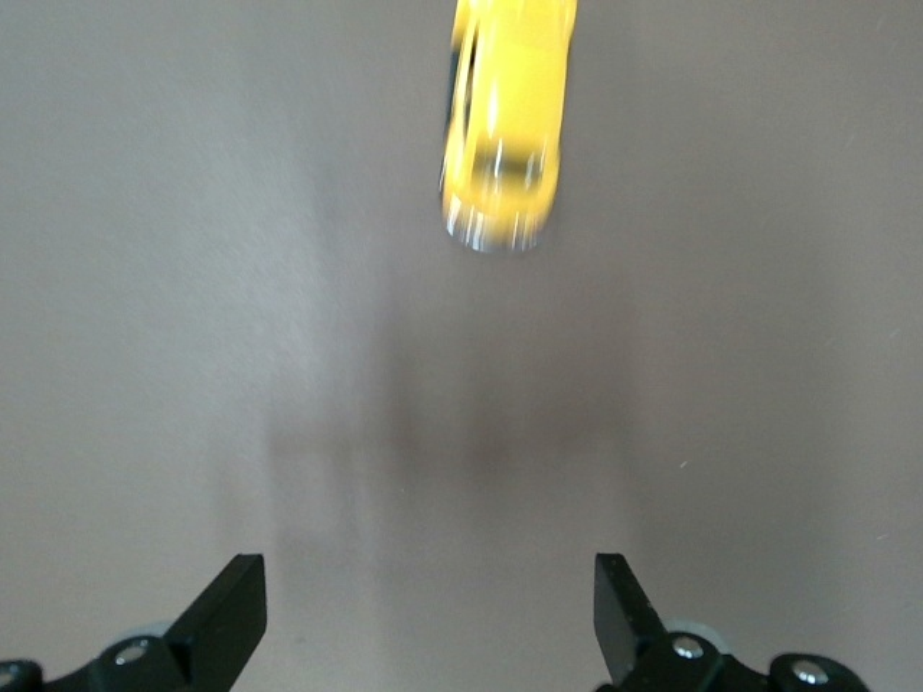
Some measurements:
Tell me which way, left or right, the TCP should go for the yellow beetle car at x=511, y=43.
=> It's right for the yellow beetle car at x=511, y=43.
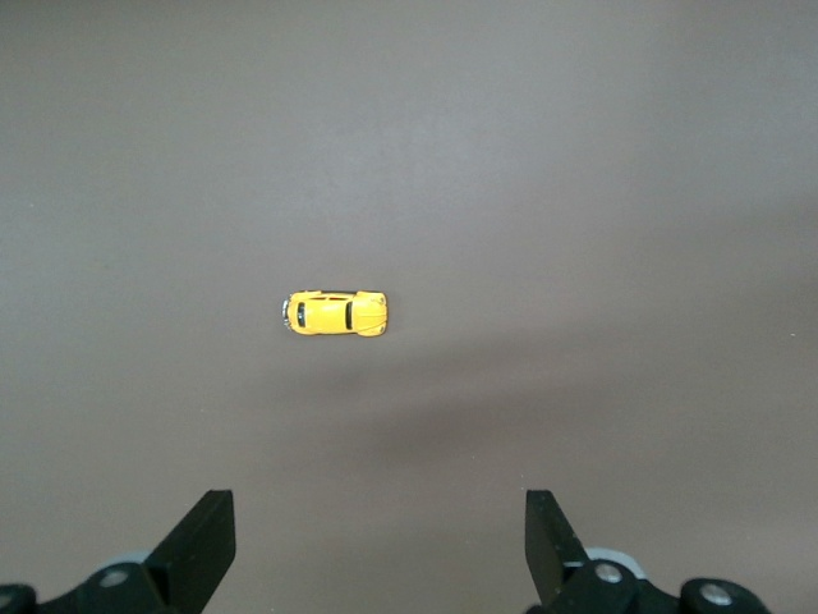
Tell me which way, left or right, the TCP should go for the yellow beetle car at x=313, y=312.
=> It's left for the yellow beetle car at x=313, y=312.
